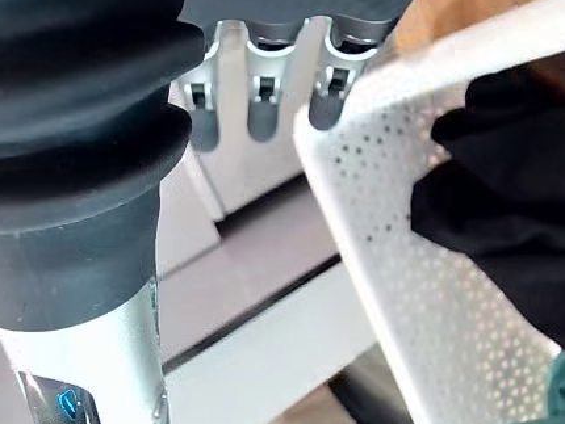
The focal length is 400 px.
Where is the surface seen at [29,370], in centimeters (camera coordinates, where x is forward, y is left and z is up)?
(6.7, 4.3, -2.7)

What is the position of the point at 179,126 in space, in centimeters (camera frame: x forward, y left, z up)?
(6.4, 1.7, 1.4)

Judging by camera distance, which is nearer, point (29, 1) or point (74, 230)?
point (29, 1)

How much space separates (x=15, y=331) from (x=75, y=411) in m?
0.02

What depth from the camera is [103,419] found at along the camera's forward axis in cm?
7.4

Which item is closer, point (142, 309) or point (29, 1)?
point (29, 1)

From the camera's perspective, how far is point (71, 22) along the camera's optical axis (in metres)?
0.04

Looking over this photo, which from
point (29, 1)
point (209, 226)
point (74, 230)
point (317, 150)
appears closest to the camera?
point (29, 1)

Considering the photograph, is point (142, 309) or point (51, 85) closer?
point (51, 85)

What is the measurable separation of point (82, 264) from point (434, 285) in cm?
28.9

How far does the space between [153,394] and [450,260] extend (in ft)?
0.91

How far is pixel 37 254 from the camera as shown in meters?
0.06

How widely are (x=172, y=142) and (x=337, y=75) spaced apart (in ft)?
0.38

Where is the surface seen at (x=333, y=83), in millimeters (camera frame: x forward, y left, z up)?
(167, -21, 54)

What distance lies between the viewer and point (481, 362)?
32.9 cm

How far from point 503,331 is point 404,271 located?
11.0cm

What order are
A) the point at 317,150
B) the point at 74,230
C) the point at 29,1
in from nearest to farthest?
the point at 29,1 → the point at 74,230 → the point at 317,150

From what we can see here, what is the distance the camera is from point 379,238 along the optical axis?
28.7 centimetres

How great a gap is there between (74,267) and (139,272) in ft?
0.04

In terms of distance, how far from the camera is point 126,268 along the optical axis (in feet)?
0.22

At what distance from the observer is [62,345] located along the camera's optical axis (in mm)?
67

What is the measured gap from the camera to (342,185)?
27.2cm

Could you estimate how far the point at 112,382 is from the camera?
73mm
